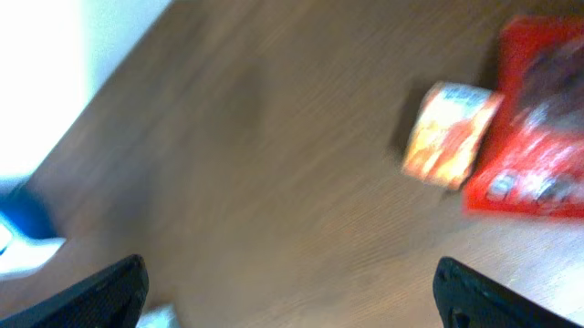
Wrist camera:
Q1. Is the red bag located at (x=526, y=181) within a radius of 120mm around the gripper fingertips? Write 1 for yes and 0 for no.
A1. 0

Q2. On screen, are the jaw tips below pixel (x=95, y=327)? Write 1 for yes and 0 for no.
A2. 0

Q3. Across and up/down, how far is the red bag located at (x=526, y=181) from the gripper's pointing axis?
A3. 199mm right, 46mm down

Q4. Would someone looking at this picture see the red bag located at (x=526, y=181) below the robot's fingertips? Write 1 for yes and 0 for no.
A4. 0

